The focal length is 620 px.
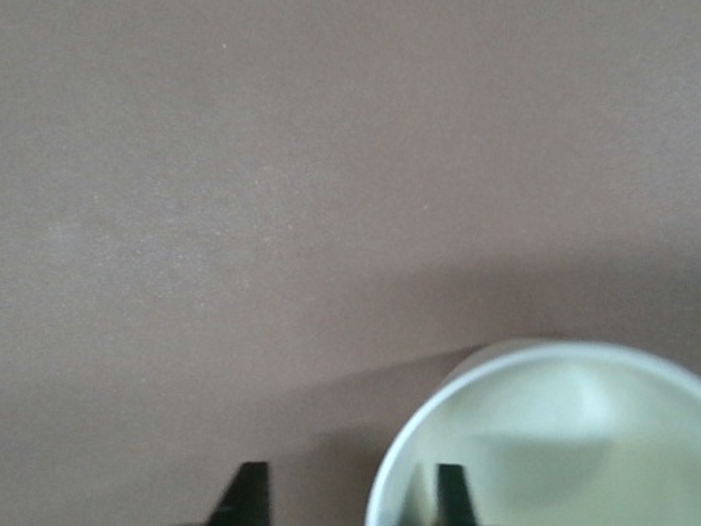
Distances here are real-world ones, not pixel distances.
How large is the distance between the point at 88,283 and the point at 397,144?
0.109 metres

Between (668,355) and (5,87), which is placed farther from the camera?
(5,87)

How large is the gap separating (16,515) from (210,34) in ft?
0.557

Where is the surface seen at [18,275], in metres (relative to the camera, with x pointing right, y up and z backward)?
(-0.108, -0.004, -0.208)

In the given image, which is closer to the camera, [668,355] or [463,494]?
[463,494]

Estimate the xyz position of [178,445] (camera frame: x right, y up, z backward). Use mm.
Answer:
(-56, -59, -203)

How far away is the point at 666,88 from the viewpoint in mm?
188

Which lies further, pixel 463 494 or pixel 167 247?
pixel 167 247

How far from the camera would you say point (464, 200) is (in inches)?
7.64

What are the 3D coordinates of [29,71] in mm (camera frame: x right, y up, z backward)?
(-103, 62, -208)

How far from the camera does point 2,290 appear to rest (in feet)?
0.684

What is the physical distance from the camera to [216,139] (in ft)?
0.662

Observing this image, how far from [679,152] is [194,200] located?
154 mm

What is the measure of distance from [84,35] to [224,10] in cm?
4.6

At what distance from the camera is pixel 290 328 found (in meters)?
0.199

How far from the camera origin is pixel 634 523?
0.164 metres

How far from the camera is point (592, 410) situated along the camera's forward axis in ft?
0.592

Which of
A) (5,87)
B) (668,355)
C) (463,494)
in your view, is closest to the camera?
(463,494)

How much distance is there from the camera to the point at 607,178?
0.190m

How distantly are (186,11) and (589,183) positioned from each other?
139 mm

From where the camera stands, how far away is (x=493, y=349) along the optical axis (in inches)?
7.28

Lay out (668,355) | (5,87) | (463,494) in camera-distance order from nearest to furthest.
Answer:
(463,494) → (668,355) → (5,87)

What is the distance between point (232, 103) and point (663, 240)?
14.2cm
